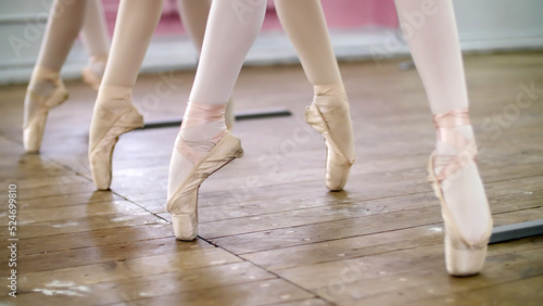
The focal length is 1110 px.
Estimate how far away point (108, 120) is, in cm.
210.8
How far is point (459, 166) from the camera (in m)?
1.575
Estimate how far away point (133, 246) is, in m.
1.756
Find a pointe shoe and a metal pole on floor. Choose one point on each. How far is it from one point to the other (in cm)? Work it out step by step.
Pointe shoe: at (454, 239), depth ≈ 156.2 cm
Metal pole on floor: at (238, 117), depth ≈ 304.6 cm
Gap in the image plane ≈ 41.3 cm
Depth gap = 304.6 - 156.2 = 148.4 cm
Total distance = √(gap in the image plane² + depth gap²) = √(41.3² + 148.4²) = 154.0 cm
